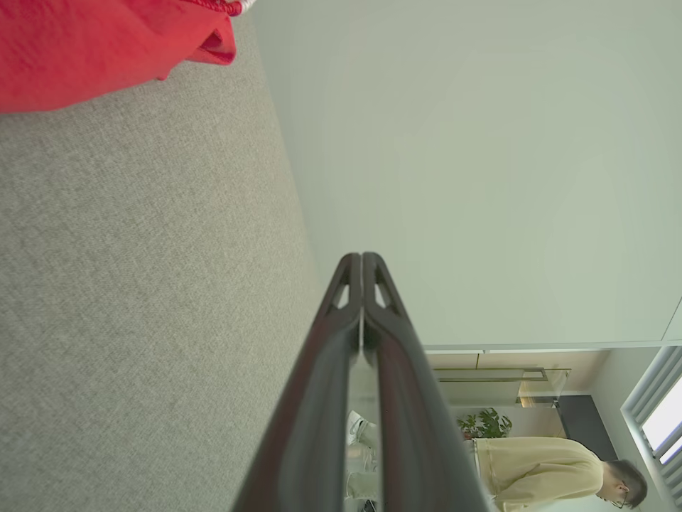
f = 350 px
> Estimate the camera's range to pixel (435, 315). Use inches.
~35.7 in.
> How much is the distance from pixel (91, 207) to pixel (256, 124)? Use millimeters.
~188 mm.
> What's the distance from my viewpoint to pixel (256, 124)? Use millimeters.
~302 mm.
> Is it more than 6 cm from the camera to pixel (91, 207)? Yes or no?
Yes.
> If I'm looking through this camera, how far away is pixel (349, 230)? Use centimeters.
~79.9 cm.
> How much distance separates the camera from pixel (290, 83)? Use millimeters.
~633 mm.
